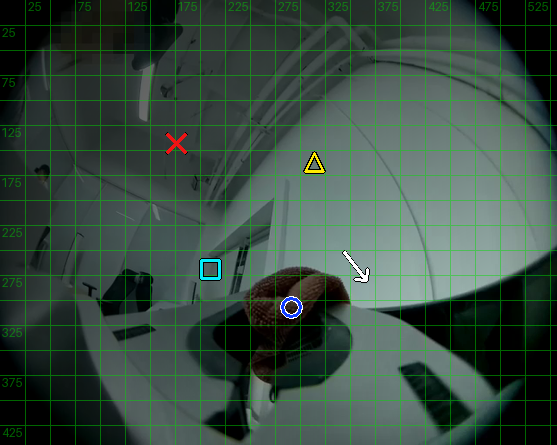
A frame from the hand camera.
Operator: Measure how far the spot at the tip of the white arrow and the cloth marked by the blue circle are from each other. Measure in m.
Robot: 0.30 meters
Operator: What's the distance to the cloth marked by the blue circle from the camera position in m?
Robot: 0.07 meters
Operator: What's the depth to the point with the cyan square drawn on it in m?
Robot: 2.33 meters
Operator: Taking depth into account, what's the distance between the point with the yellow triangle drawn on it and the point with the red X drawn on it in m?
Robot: 3.18 meters
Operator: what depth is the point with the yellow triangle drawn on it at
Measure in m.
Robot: 0.64 meters
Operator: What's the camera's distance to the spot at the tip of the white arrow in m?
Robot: 0.26 meters
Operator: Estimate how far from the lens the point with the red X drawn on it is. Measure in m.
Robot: 2.20 meters
